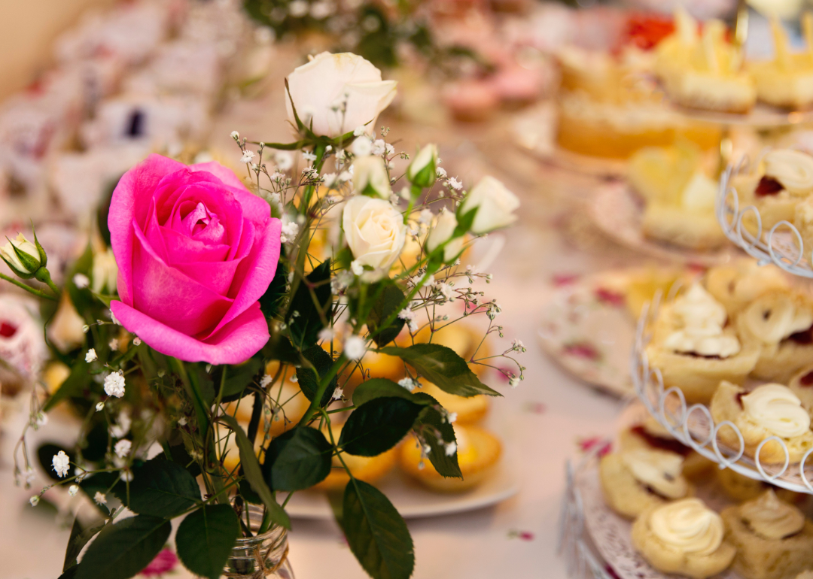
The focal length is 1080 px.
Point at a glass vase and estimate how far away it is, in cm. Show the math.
Position in the image: (260, 552)
Opposite edges: (250, 578), (275, 525)
Size in pixels = √((275 - 250)² + (578 - 525)²) = 59 px
Real size ≈ 2.6 cm
Depth = focal length · real size / size in pixels = 1080 · 2.6 / 59 = 47.6 cm
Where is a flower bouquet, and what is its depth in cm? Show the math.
Position in the image: (260, 333)
Opposite edges: (77, 577), (427, 146)
Size in pixels = √((427 - 77)² + (577 - 146)²) = 555 px
Real size ≈ 22.7 cm
Depth = focal length · real size / size in pixels = 1080 · 22.7 / 555 = 44.2 cm
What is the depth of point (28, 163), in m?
0.91
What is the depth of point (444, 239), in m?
0.41
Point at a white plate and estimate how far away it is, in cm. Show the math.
Position in the image: (420, 496)
Opposite edges: (285, 509), (518, 486)
Size in pixels = √((518 - 285)² + (509 - 486)²) = 234 px
Real size ≈ 14.1 cm
Depth = focal length · real size / size in pixels = 1080 · 14.1 / 234 = 65.1 cm
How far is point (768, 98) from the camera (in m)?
0.84
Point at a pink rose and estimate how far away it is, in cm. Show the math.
Position in the image: (192, 260)
Opposite edges: (161, 156), (221, 362)
Size in pixels = √((221 - 161)² + (362 - 156)²) = 215 px
Real size ≈ 8.5 cm
Depth = focal length · real size / size in pixels = 1080 · 8.5 / 215 = 42.7 cm
